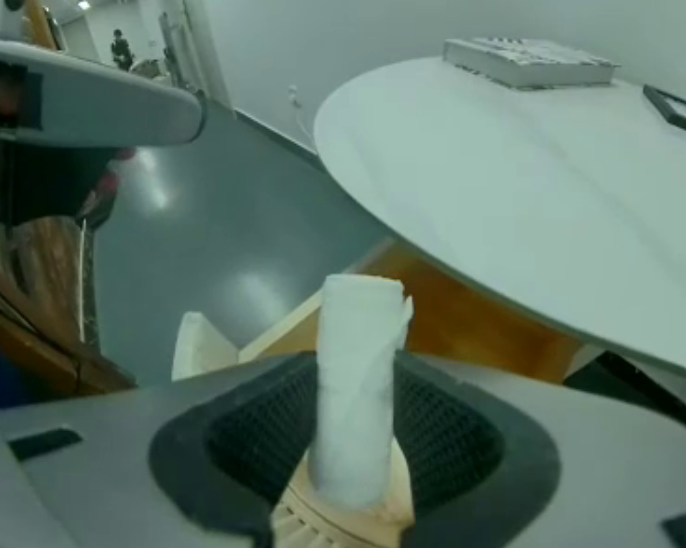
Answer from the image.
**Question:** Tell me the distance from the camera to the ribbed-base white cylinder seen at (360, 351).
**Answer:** 0.111 m

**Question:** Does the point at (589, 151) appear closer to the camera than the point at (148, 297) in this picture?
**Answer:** yes

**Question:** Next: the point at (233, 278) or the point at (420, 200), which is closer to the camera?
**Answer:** the point at (420, 200)

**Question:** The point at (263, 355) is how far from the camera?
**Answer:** 0.259 m

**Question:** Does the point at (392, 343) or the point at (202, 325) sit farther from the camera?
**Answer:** the point at (202, 325)

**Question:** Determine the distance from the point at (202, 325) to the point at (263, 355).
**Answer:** 0.072 m

